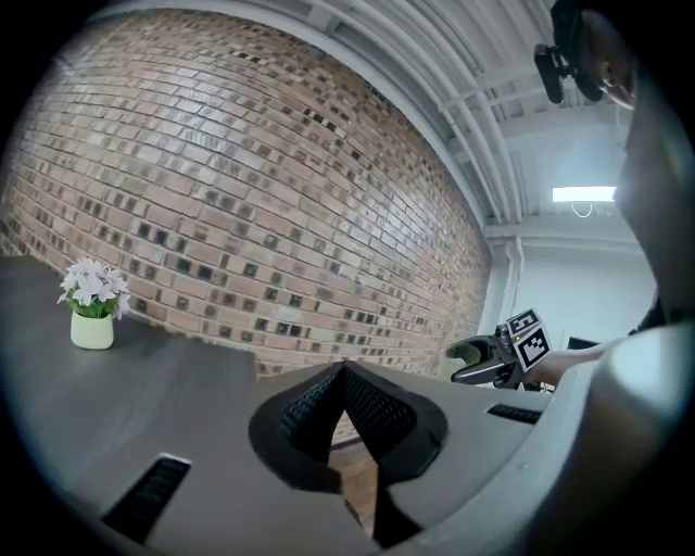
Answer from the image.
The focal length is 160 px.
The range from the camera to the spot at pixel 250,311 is 53.0 cm.
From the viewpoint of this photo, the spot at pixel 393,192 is 84.6 cm away.
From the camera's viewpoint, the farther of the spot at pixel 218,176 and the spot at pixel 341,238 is the spot at pixel 341,238.
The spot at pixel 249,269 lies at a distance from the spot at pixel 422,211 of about 106.3 cm.
